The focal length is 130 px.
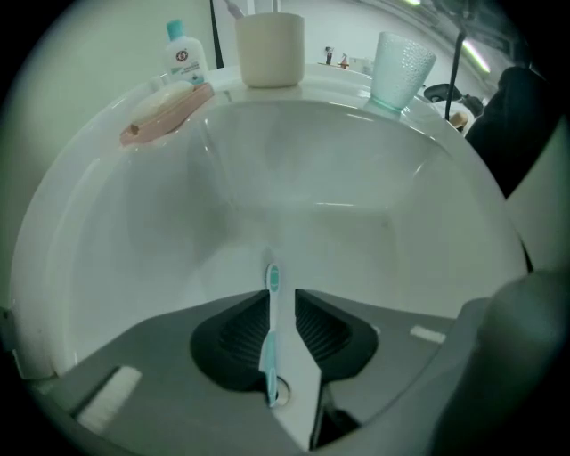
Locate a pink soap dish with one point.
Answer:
(165, 111)

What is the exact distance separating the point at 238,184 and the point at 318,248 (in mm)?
124

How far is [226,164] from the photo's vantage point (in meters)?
0.135

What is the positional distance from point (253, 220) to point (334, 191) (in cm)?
10.9

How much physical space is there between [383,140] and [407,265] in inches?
6.75

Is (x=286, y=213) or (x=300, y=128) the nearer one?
(x=300, y=128)

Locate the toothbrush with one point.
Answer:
(269, 343)

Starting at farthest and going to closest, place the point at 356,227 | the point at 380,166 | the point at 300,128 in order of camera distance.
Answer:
the point at 356,227 → the point at 380,166 → the point at 300,128

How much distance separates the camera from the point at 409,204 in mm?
154

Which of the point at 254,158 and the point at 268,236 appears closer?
the point at 254,158

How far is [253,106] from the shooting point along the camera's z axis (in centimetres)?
9.9

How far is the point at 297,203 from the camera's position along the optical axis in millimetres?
172

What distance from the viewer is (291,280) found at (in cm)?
15.2

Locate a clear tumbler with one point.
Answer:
(401, 70)

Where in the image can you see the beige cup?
[269,49]

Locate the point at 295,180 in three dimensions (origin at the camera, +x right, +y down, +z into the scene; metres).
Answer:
(0.013, -0.056, 0.153)

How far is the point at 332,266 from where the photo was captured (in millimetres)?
155

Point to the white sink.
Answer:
(134, 223)

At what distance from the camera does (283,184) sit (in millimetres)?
156

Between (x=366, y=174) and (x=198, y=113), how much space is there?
0.197 meters

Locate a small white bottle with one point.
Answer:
(184, 56)

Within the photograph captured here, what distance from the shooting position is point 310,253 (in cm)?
15.9

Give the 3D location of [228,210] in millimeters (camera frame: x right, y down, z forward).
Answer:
(-71, -22, 165)
